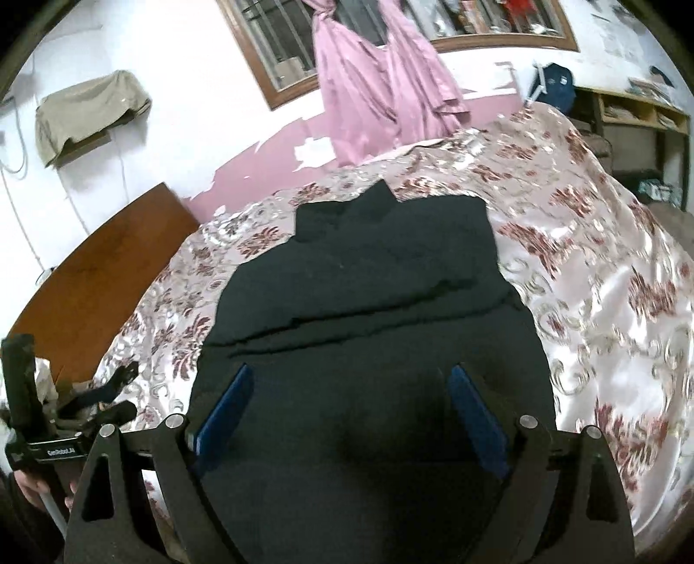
**Estimate the real-world distance between pixel <545, 180> and pixel <149, 122>. [inches] Just the number.**
85.1

**Compute the norm of the vector from pixel <214, 86> to pixel <367, 111>. [inches] Just the number.**
35.4

**Which is nearer in depth, pixel <545, 180> or pixel <214, 86>?**
pixel <545, 180>

**Which is the far one, pixel <149, 122> or pixel <500, 338>?**
pixel <149, 122>

**Is it more than 40 inches from the camera to pixel <187, 336>?**
No

**What's the camera's distance to pixel <367, 111> (inches)? Just the number.**
40.5

**What's the camera's distance to pixel <315, 257> (inches)? Just the number.**
18.6

